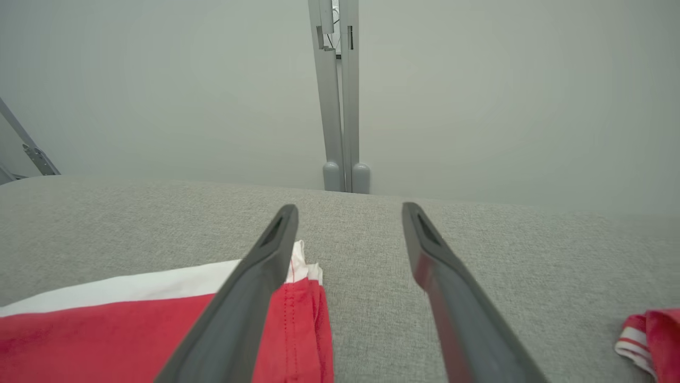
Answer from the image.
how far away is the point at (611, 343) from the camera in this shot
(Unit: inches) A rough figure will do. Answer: It's roughly 6 inches from the lens.
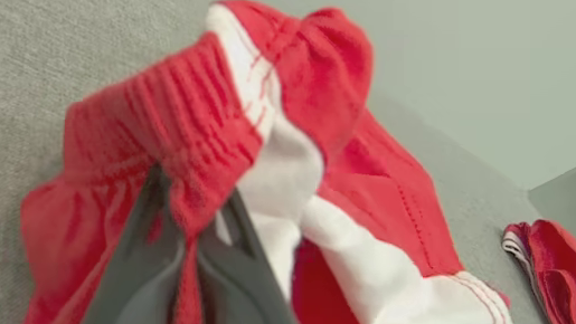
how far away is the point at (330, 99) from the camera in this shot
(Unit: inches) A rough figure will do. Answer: It's roughly 5 inches from the lens.
